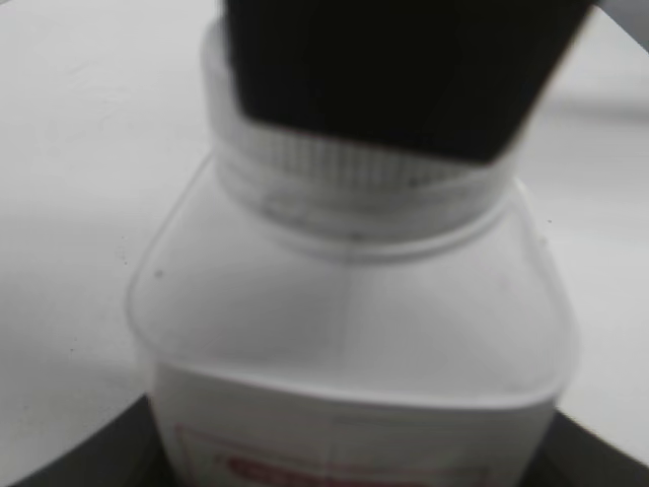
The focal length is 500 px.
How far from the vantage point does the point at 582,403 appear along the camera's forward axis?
152mm

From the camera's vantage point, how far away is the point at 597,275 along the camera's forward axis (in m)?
0.196

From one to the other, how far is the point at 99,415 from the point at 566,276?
0.542ft

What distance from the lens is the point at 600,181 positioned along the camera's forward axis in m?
0.247

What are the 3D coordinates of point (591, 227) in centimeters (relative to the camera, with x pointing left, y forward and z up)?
(-11.4, 21.8, 0.1)

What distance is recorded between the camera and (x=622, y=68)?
364 millimetres

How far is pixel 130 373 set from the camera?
0.138 m

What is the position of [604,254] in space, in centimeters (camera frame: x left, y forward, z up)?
(-11.3, 20.6, -1.0)

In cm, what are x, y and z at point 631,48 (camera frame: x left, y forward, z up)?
(-24.3, 40.1, 14.5)

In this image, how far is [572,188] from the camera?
9.38 inches

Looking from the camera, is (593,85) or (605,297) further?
(593,85)

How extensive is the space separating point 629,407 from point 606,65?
0.968 ft

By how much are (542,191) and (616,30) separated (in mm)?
287

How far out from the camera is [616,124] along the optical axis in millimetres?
296

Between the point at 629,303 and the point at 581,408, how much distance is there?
0.057 meters

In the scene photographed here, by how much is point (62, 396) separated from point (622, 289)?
0.193 meters

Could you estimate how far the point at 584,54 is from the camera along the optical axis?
37.5 cm

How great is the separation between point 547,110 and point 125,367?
0.266 m

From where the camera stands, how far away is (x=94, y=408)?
13.0 centimetres
